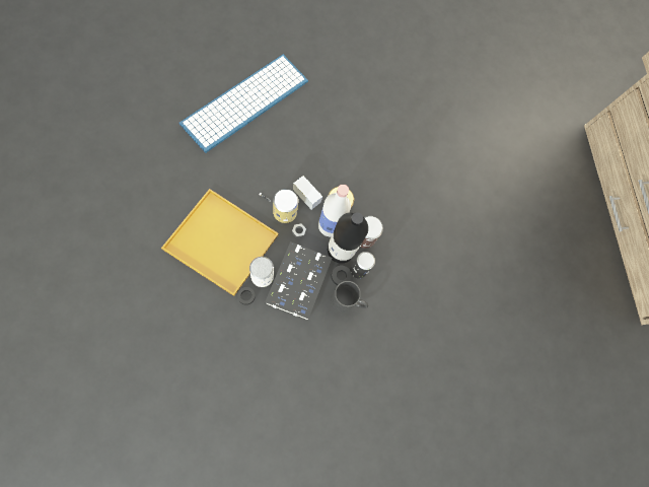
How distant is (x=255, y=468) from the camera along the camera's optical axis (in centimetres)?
131.6

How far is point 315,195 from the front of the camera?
4.903 feet

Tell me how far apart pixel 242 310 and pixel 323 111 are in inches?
28.52

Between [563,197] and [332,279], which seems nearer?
[332,279]

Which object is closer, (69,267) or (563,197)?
(69,267)

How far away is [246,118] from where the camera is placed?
1.582 metres

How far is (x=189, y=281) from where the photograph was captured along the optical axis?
143.6 cm

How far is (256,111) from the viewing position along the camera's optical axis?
159.5cm

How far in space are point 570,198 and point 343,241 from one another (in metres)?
0.914

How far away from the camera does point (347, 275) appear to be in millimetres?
1469

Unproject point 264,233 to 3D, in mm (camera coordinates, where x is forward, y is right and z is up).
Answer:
(1495, -186, 30)

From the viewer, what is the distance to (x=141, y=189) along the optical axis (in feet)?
4.915

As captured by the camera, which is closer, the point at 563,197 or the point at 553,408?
the point at 553,408

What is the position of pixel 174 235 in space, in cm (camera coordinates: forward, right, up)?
(146.3, -44.5, 2.3)

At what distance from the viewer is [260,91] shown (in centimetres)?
161.6

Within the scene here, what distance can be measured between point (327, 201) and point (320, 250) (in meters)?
0.218

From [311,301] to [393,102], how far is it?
77.1cm
